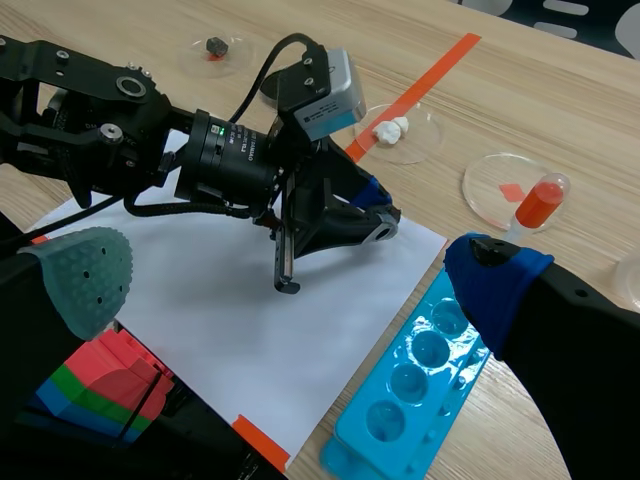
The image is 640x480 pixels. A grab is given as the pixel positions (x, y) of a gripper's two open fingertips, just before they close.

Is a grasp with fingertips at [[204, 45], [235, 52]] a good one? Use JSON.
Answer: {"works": true}

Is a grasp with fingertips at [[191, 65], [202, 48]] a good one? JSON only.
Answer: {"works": false, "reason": "misses"}

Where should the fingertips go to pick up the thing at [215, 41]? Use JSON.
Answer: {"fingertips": [[207, 65], [226, 38]]}

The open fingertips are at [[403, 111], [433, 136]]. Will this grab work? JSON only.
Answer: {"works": false, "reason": "misses"}

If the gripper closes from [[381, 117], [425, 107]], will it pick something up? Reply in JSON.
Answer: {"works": false, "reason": "misses"}

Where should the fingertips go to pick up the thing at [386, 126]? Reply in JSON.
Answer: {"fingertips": [[365, 144], [416, 120]]}

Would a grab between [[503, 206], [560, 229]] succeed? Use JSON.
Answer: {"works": true}

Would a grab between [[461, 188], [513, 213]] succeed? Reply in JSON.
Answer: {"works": false, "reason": "finger_hits_object"}

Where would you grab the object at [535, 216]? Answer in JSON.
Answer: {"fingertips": [[509, 196], [562, 224]]}

